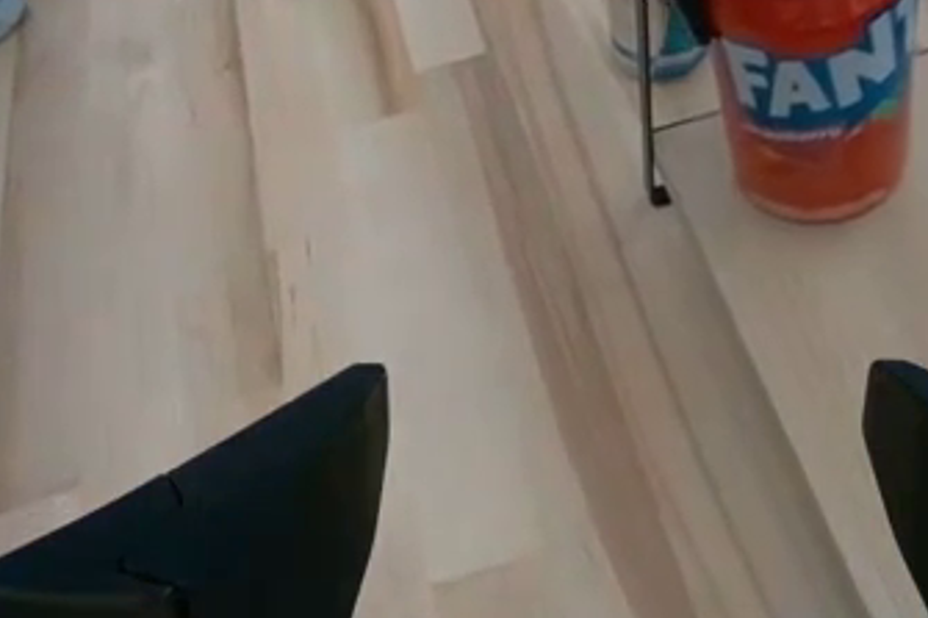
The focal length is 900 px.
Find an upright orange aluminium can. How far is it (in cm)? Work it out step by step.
Location: (810, 34)
Endpoints: (713, 41), (912, 41)
Size in the image = 912 - 713 = 199 px
True size ≈ 6.1 cm
Depth = focal length * true size / size in the image = 900 * 6.1 / 199 = 27.6 cm
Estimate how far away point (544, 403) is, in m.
0.377
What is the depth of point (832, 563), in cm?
32.9
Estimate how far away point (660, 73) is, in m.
0.463
